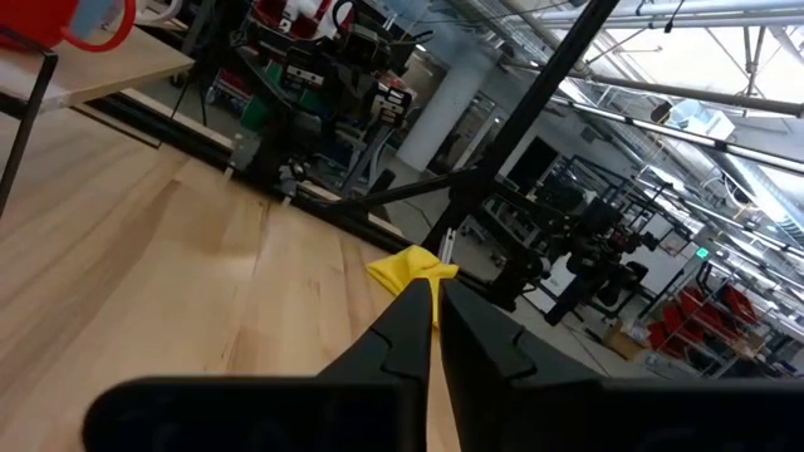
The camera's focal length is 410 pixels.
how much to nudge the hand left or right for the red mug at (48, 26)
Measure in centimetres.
left: 26.4 centimetres
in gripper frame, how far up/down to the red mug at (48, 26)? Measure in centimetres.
up: 9.3 centimetres
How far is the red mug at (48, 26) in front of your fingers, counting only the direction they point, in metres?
0.221 metres
